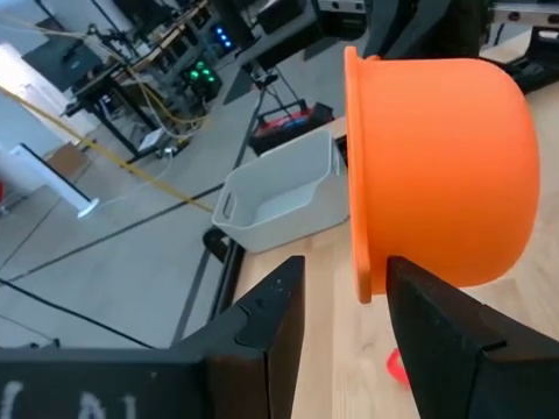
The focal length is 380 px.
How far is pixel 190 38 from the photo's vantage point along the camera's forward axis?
16.955ft

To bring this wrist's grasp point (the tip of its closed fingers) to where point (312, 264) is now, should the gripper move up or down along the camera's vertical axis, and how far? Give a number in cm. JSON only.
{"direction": "down", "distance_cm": 5.3}

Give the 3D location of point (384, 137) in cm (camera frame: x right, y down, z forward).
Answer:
(3.4, -2.3, 12.0)

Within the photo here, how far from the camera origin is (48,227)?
4828mm

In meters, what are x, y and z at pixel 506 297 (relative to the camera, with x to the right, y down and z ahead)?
(0.204, 0.079, 0.320)

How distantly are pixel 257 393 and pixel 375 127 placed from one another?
0.304ft

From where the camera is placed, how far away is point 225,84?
5.060 metres

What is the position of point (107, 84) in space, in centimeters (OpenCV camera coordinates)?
(-175.5, -128.7, 404.3)

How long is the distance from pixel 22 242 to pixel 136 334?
3.629 m

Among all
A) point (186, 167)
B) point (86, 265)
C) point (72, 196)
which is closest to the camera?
point (86, 265)

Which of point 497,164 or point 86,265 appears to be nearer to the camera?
point 497,164

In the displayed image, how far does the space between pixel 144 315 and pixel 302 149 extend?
6.497ft

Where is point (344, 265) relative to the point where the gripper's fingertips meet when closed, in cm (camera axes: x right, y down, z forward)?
(6.0, 5.0, 35.2)

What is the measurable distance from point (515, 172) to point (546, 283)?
261 mm

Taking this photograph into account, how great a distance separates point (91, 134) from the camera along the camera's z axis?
4.884 m

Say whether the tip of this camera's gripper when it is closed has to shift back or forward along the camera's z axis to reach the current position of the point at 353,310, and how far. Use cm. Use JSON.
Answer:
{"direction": "forward", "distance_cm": 29.9}

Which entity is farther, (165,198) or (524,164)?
(165,198)

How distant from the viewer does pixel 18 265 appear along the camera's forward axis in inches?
169.71

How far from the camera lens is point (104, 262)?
123.32 inches

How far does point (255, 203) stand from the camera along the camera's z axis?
65.3 cm

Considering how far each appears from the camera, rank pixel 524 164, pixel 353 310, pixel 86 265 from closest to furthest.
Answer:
pixel 524 164 < pixel 353 310 < pixel 86 265

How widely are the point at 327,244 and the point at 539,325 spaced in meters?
0.266

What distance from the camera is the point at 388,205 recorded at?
0.386 ft

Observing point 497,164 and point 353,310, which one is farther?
point 353,310

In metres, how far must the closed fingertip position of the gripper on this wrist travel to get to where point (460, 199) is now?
0.045

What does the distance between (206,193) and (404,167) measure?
2932 millimetres

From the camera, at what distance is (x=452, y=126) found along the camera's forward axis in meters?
0.119
